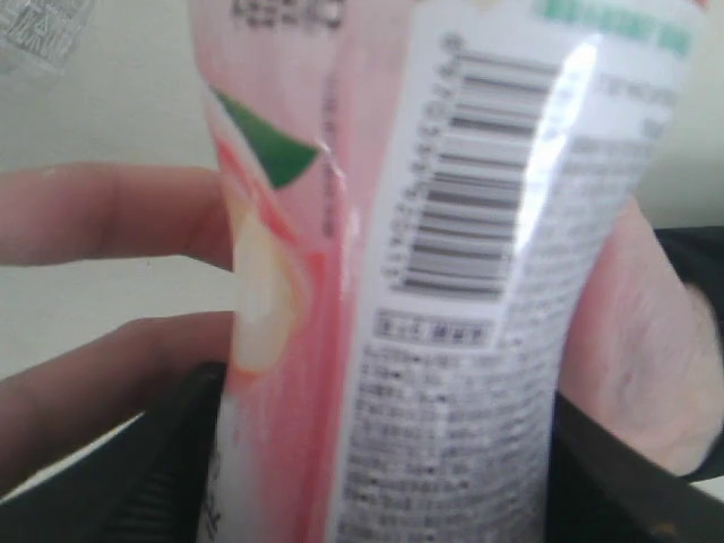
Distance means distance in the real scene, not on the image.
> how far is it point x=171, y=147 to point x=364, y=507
19 cm
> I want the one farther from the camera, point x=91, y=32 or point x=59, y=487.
point x=91, y=32
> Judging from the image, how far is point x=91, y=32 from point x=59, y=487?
20 cm
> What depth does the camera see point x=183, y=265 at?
24 cm
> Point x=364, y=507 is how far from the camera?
7 cm
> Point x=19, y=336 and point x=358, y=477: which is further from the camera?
point x=19, y=336
